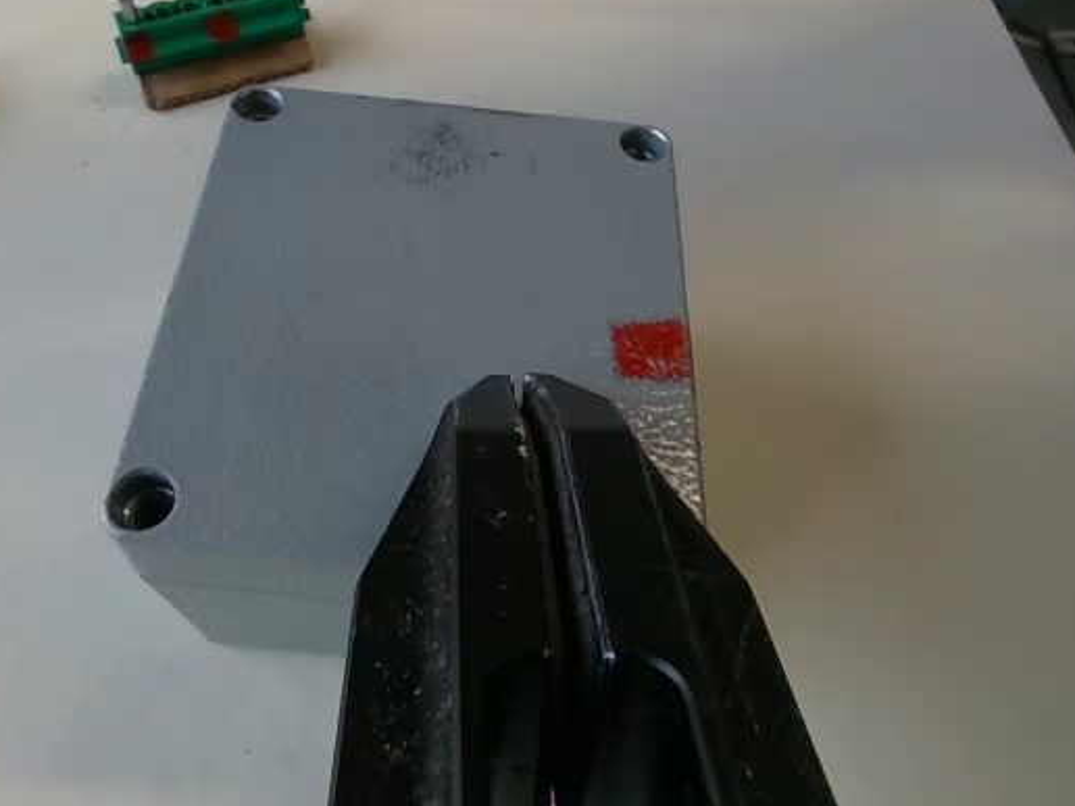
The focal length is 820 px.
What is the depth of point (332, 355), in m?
0.109
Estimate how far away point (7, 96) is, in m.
0.205
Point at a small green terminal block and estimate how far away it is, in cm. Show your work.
Position in the image: (223, 19)
Opposite edges: (120, 30), (307, 11)
Size in the image = √((307 - 120)² + (30 - 11)²) = 188 px
Real size ≈ 4.6 cm
Distance from the camera = focal length × real size / size in the image = 820 × 4.6 / 188 = 20.1 cm
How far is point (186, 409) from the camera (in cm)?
10.3
